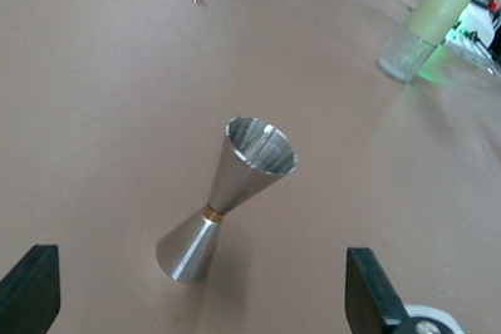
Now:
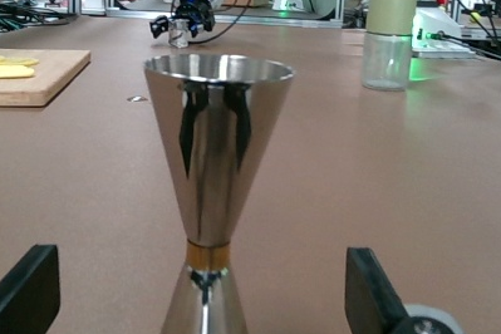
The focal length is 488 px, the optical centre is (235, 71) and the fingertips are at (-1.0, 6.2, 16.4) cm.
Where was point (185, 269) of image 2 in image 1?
[198, 214]
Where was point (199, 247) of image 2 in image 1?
[211, 209]
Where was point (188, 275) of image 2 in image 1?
[199, 218]
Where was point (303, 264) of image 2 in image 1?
[261, 211]
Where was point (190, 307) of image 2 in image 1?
[191, 233]
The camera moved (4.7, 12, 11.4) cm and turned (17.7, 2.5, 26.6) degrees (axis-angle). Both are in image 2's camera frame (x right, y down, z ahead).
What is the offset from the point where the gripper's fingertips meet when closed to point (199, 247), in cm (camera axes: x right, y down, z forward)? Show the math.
Match in image 1: (211, 209)
Lens distortion: small
Corrected for the turn = (211, 209) rotated by (-17.7, -2.5, -26.6) degrees = (297, 389)
Shift in y = 389 - 247 = 142 px
Pixels from centre = 389 - 71 = 318 px
Depth = (focal length * move down - pixels from centre * move ahead) / shift = (488 * 12 - 318 * 11.4) / 142 = (5856 - 3625.2) / 142 = 2230.8 / 142 = 15.7 cm
Right of the camera = (x - centre x) * depth / focal length = (199 - 235) * 15.7 / 488 = -1.2 cm
Down from the camera = (y - centre y) * depth / focal length = (247 - 71) * 15.7 / 488 = 5.7 cm
From the fingertips = (right, down, depth) - fingertips = (-1.2, 5.7, 15.7) - (-1.0, 6.2, 16.4) = (-0.2, -0.5, -0.7) cm
Would closing now pinch that exact spot? yes
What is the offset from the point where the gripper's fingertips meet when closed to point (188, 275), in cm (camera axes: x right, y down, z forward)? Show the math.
Match in image 1: (199, 218)
Lens distortion: small
Corrected for the turn = (199, 218) rotated by (-17.7, -2.5, -26.6) degrees = (290, 406)
Shift in y = 406 - 275 = 131 px
Pixels from centre = 406 - 71 = 335 px
Depth = (focal length * move down - pixels from centre * move ahead) / shift = (488 * 12 - 335 * 11.4) / 131 = (5856 - 3819) / 131 = 2037 / 131 = 15.5 cm
Right of the camera = (x - centre x) * depth / focal length = (188 - 235) * 15.5 / 488 = -1.5 cm
Down from the camera = (y - centre y) * depth / focal length = (275 - 71) * 15.5 / 488 = 6.5 cm
From the fingertips = (right, down, depth) - fingertips = (-1.5, 6.5, 15.5) - (-1.0, 6.2, 16.4) = (-0.5, 0.3, -0.9) cm
Would closing now pinch that exact spot? yes
